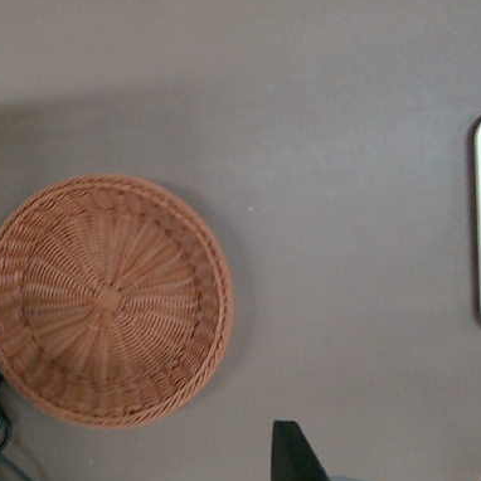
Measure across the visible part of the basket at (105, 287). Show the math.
Real span ≈ 29.0 cm
Edge pixels: (105, 175), (105, 427)
Span in pixels = 427 − 175 = 252 px
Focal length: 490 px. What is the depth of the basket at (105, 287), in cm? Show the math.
Depth = focal length × real span ÷ span in pixels = 490 × 29.0 ÷ 252 = 56.4 cm
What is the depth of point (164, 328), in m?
0.59
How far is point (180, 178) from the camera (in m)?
0.59
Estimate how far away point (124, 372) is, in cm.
60.6
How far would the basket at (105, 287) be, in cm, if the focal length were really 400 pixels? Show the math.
Depth = focal length × real span ÷ span in pixels = 400 × 29.0 ÷ 252 = 46.0 cm
